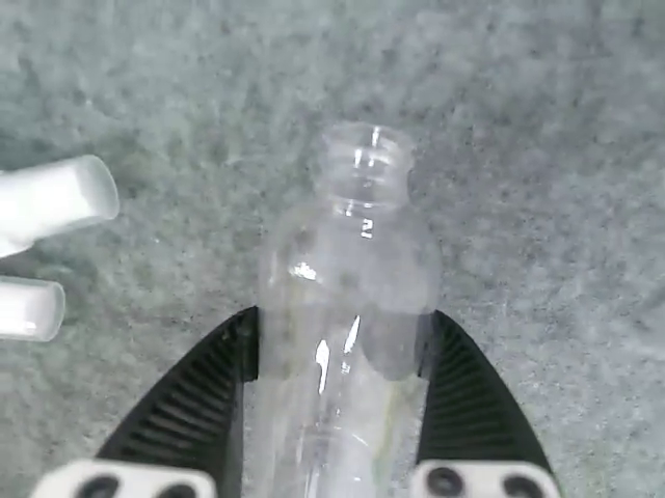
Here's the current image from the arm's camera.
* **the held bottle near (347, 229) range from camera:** 12.5 cm
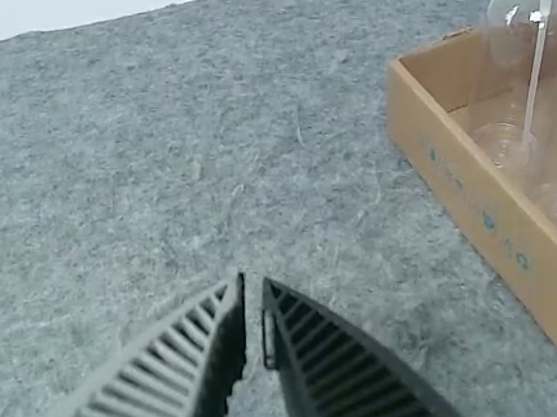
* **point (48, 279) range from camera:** 32.0 cm
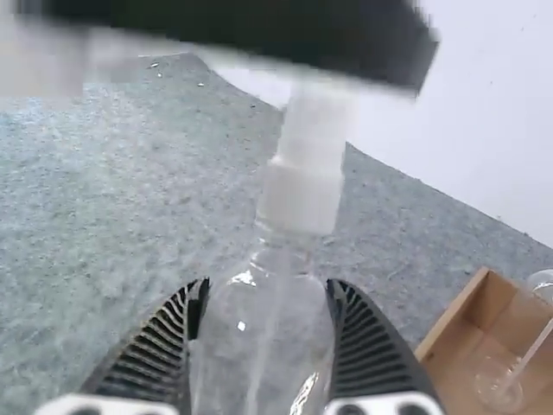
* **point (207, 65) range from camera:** 67.6 cm
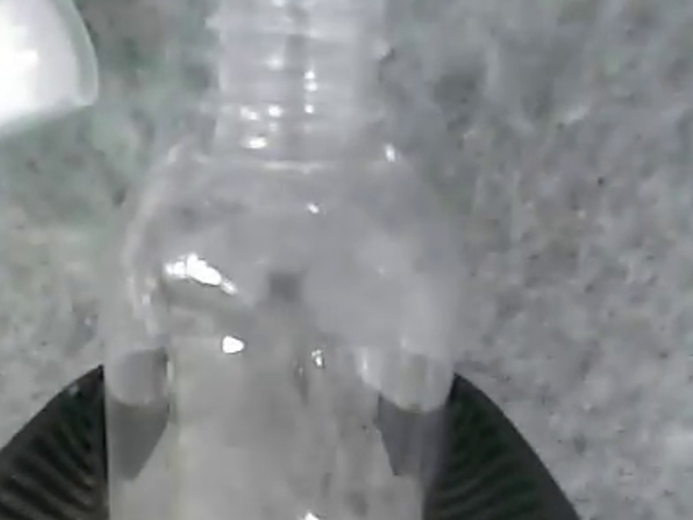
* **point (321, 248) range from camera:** 10.8 cm
